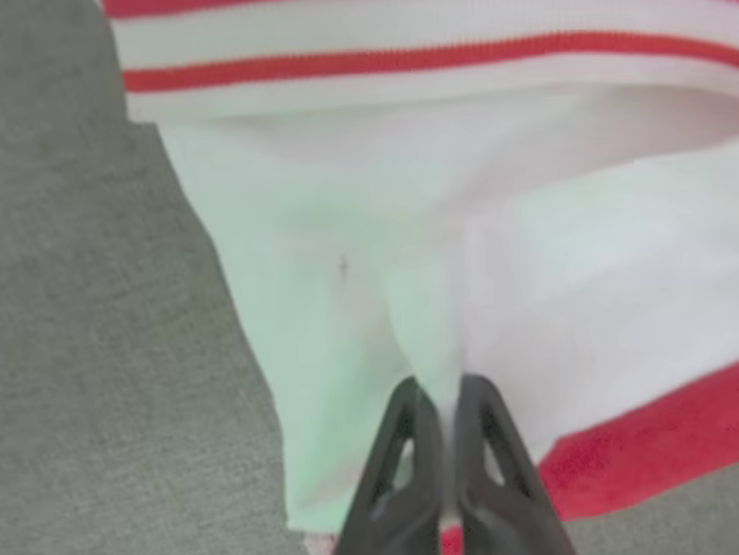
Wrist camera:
The distance between the lens and the spot at pixel (672, 438) is 6.6 in.
The distance between the lens and the spot at pixel (657, 81) is 5.3 in.
The distance between the lens and the spot at pixel (39, 137) is 5.9 in.
The distance between the lens and the spot at pixel (158, 505) is 6.9 in.
The distance between the lens and the spot at pixel (257, 203) is 5.4 in.
The distance between the lens and the spot at pixel (175, 534) is 7.0 in.
